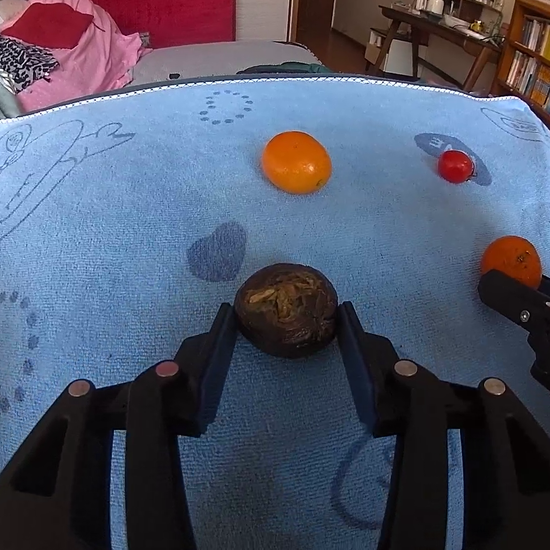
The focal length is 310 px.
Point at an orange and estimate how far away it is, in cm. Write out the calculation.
Location: (296, 163)
Opposite edges: (269, 140), (322, 186)
Apparent size = sqrt((322 - 269)^2 + (186 - 140)^2) = 70 px
Real size: about 4.0 cm
Distance = focal length * real size / apparent size = 310 * 4.0 / 70 = 17.7 cm
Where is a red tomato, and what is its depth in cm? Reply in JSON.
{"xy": [456, 168], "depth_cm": 19.5}
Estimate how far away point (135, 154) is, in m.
0.196
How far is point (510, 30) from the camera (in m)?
1.033
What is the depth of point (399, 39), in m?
2.110
